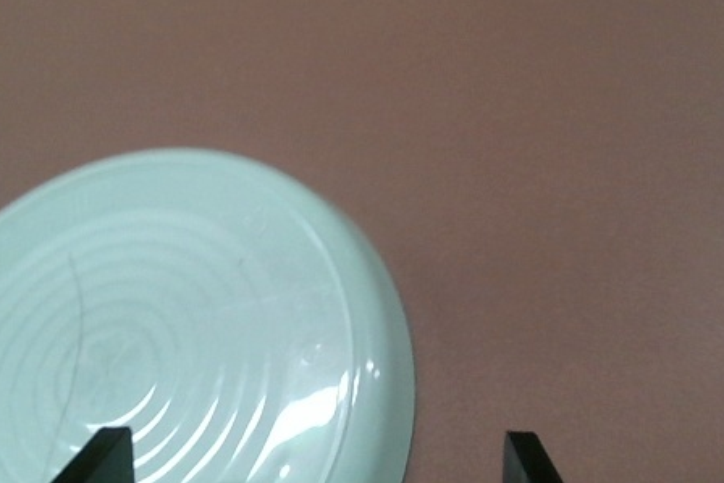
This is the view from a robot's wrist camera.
<question>Describe the move, relative to the hand, that would put the fingertips at the plate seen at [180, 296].</question>
<answer>1.8 in to the left, 1.2 in up and 1.5 in forward.</answer>
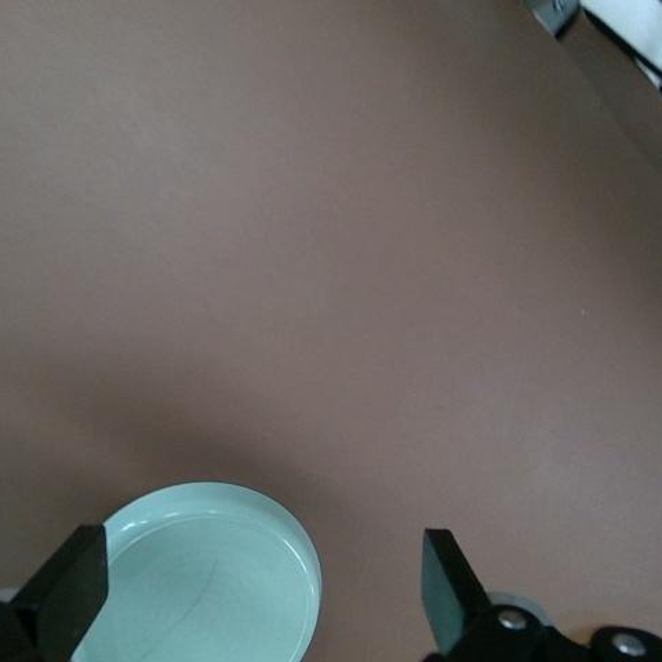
<question>Describe the move, relative to the hand, that would put the fingertips at the plate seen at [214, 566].</question>
<answer>1.9 in to the left, 4.4 in down and 7.6 in forward.</answer>
